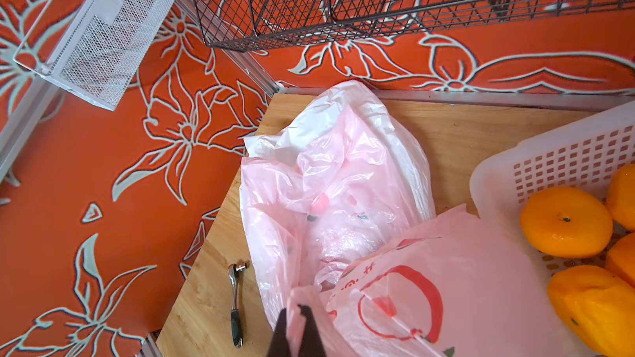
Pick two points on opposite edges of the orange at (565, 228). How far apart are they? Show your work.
True span ≈ 7.4 cm
Opposite edges: (564, 257), (567, 187)
Span in the image = √((567 - 564)² + (257 - 187)²) = 70 px
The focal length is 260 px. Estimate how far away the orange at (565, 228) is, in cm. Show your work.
Distance = focal length · true span / span in the image = 260 · 7.4 / 70 = 27.5 cm
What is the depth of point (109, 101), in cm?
42.0
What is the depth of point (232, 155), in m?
0.792
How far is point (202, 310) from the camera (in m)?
0.628
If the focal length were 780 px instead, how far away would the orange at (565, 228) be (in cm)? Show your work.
Distance = focal length · true span / span in the image = 780 · 7.4 / 70 = 82.5 cm
